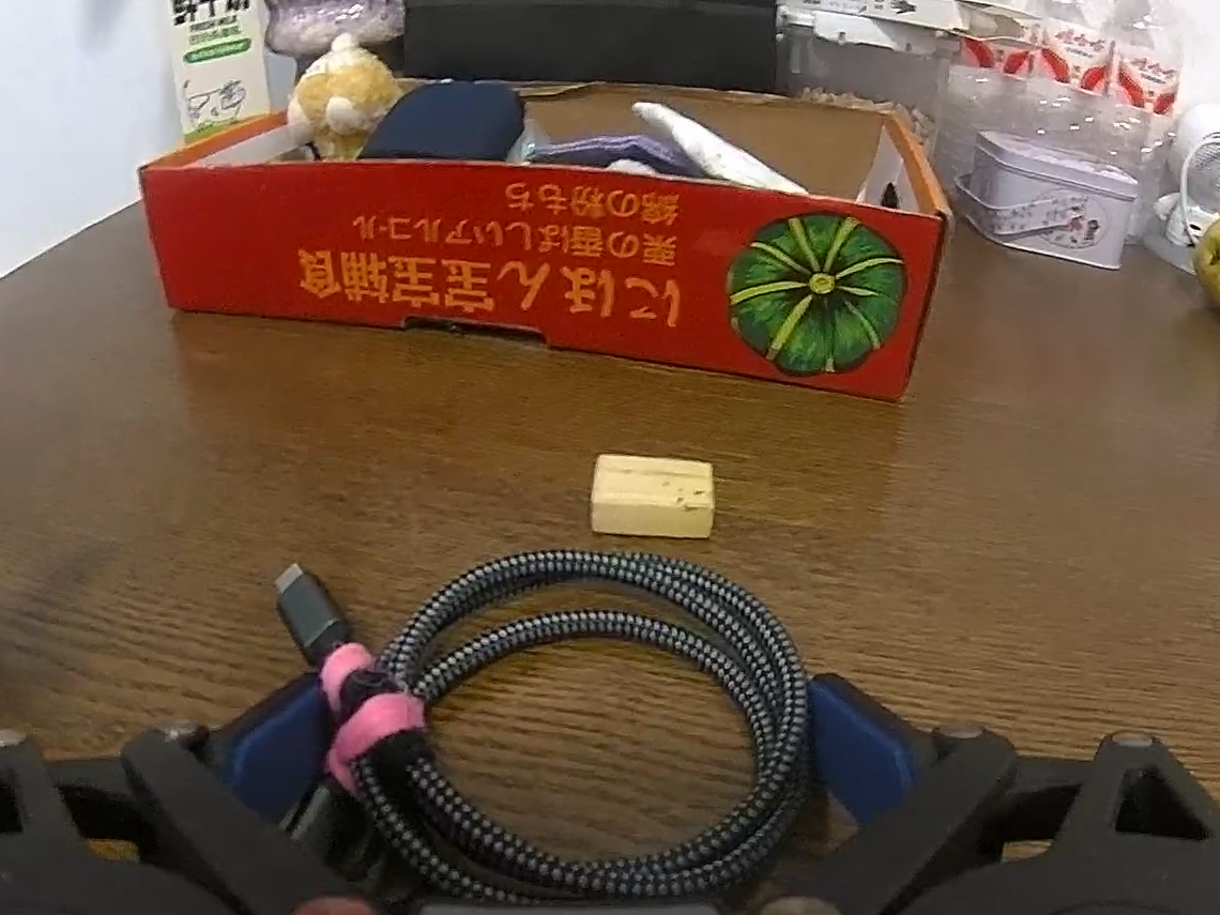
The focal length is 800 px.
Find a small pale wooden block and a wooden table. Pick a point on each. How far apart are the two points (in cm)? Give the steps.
Small pale wooden block: at (653, 497), depth ≈ 20.1 cm
Wooden table: at (1052, 604), depth ≈ 18.4 cm
Difference across the image ≈ 11.2 cm
Depth difference = 20.1 - 18.4 = 1.7 cm
Straight-line distance = √(difference across the image² + depth difference²) = √(11.2² + 1.7²) = 11.3 cm
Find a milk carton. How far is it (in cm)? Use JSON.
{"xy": [212, 15], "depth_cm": 45.2}
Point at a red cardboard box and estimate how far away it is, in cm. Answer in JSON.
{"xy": [549, 283], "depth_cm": 27.3}
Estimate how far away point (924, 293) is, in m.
0.234
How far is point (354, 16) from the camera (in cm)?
46.8
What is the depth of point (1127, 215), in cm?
39.1
